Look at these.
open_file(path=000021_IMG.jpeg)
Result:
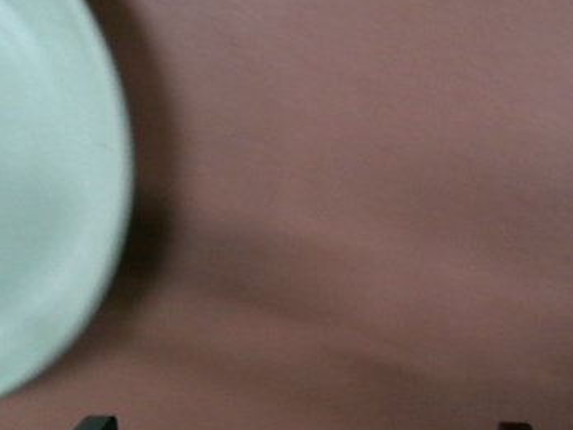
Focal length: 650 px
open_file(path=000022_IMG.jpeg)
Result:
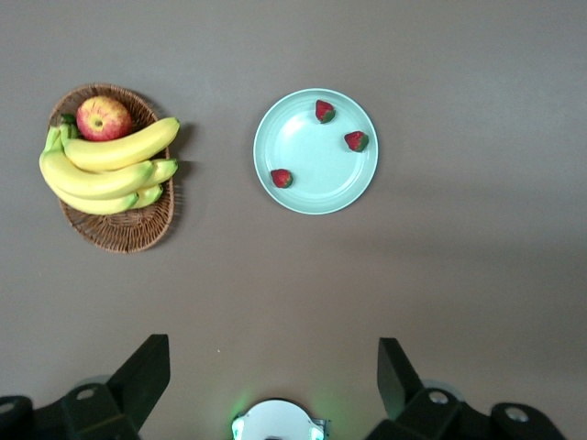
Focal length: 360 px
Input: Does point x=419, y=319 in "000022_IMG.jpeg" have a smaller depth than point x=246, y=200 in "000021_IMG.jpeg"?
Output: no
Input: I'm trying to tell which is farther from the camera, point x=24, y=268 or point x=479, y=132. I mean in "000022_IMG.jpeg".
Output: point x=24, y=268
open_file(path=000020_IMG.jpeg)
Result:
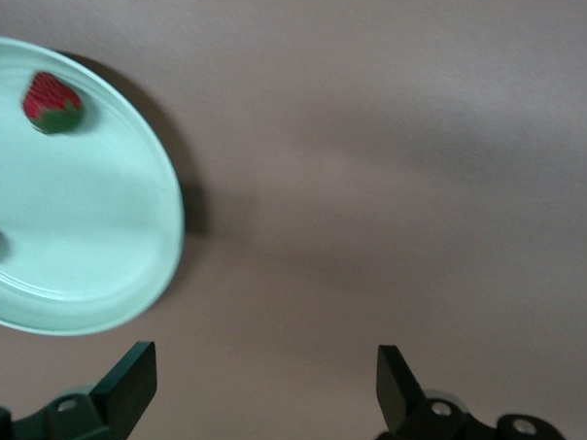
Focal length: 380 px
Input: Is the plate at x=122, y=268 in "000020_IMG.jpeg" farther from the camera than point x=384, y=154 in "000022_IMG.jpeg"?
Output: no
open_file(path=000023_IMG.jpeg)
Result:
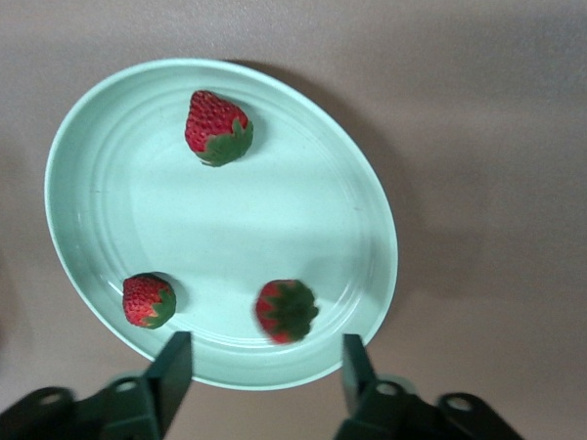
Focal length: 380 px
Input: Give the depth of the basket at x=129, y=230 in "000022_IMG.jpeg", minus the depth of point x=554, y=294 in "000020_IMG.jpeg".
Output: 33.4 centimetres
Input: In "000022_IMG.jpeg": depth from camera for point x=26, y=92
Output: about 59.1 centimetres
